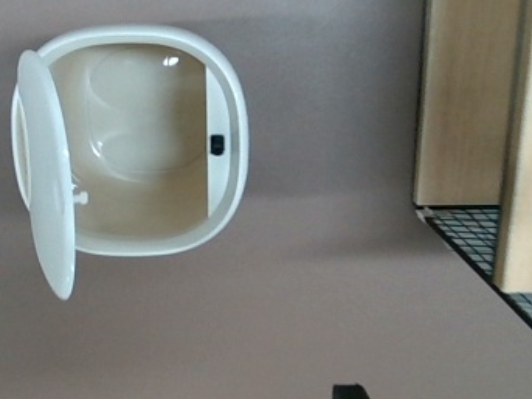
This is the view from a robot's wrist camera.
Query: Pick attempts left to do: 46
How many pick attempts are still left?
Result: 46 pick attempts
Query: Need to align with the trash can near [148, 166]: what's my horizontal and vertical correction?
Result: 3.2 cm to the left, then 1.9 cm up
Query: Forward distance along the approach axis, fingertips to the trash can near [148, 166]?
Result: 31.6 cm
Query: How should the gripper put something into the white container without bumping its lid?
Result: Lower it straight down through the open part, keeping clear of the raised lid on the left.
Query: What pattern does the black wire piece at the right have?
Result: It has a grid of crossing wires.
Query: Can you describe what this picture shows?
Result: A white bin-like container with its lid raised sits on a plain greyish-brown surface, with light wooden panels and a black wire grid at the right.
